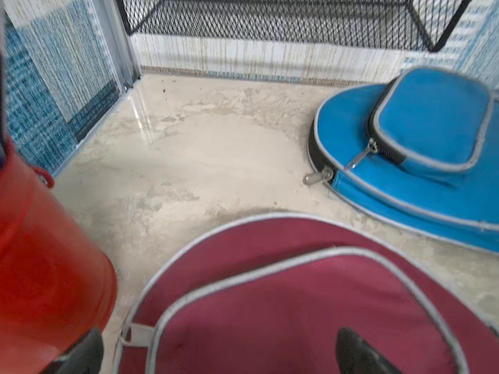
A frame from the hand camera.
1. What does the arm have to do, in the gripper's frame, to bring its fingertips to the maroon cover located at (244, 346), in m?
right: 0.013, down: 0.037, forward: 0.021
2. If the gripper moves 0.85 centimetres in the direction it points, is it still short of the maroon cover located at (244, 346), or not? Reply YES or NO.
YES.
